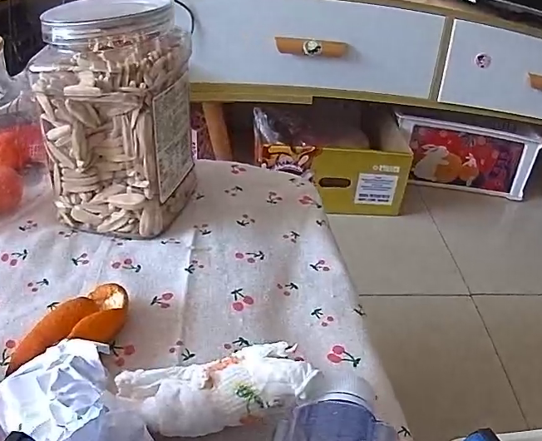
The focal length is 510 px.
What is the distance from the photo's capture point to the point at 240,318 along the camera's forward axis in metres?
0.284

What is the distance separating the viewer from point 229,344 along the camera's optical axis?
0.267 m

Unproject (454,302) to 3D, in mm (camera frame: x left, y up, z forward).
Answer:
(-294, -124, 777)

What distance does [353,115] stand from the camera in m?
1.131

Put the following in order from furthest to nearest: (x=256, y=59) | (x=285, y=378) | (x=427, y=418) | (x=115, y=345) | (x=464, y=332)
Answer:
(x=256, y=59)
(x=464, y=332)
(x=427, y=418)
(x=115, y=345)
(x=285, y=378)

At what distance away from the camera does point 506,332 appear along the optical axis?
73.1 cm

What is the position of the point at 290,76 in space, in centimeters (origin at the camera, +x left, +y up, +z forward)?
(-3.5, 25.2, 87.7)

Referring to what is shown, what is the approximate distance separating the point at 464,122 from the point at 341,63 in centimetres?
30.8

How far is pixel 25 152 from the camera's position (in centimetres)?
34.7

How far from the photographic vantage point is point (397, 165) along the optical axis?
0.903 metres

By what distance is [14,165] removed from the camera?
0.348m

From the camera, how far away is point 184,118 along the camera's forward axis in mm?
346

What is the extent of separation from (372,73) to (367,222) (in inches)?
10.66

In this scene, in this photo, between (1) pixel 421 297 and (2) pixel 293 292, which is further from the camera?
(1) pixel 421 297

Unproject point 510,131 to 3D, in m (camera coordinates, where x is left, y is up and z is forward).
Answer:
(-0.506, 0.203, 0.999)

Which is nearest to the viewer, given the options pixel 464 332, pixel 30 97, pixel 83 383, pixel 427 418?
pixel 83 383

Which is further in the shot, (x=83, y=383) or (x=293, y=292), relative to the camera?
(x=293, y=292)

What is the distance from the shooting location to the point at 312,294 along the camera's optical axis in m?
0.313

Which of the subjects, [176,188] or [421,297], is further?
[421,297]

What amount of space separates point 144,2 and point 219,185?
0.155m

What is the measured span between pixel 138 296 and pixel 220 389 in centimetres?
10.5

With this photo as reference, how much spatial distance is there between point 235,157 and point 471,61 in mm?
490

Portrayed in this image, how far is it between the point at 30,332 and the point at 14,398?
8.4 cm
